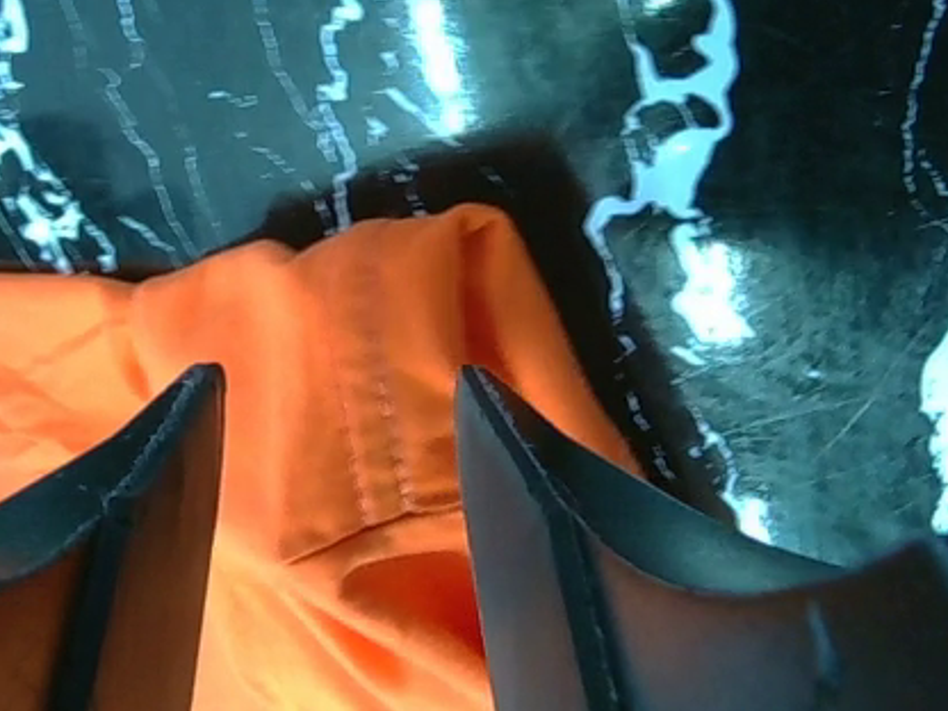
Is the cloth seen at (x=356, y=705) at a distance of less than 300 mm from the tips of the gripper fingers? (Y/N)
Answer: Y.
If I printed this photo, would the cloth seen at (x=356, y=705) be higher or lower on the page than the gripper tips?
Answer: Lower.
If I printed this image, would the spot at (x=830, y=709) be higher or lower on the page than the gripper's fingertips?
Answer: Lower.
